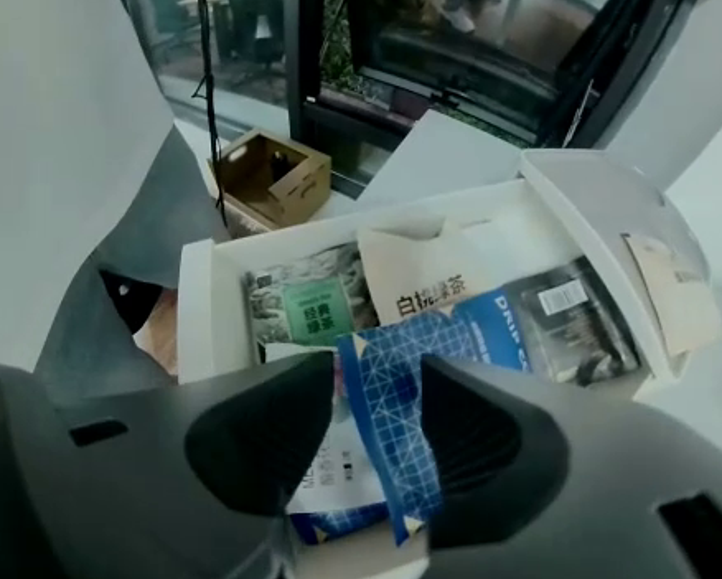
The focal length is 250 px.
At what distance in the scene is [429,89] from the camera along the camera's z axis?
2.452 ft

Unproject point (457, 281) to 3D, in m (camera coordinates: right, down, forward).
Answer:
(0.059, -0.004, 0.147)

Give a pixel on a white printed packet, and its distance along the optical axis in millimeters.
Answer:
[424,281], 144 millimeters

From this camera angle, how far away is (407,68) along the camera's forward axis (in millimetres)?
709

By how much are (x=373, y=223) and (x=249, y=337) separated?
0.101m

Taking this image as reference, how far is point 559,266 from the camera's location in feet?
0.523

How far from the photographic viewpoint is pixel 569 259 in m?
0.154

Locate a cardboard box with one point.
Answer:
(272, 177)

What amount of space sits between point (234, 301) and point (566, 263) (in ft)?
0.757

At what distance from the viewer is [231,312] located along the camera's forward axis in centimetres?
12.9

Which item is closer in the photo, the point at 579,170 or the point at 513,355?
the point at 513,355

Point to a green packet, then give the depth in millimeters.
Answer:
(307, 309), 147 millimeters

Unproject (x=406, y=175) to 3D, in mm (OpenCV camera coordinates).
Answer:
(49, -122, 245)

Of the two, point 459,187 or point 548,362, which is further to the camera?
point 459,187

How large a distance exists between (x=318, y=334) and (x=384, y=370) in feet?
0.156

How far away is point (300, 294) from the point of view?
149mm

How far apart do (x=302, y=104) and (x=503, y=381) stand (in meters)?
0.992

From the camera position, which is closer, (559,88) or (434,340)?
(434,340)

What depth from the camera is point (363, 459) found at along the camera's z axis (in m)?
0.114

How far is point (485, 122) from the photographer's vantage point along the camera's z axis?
756 millimetres
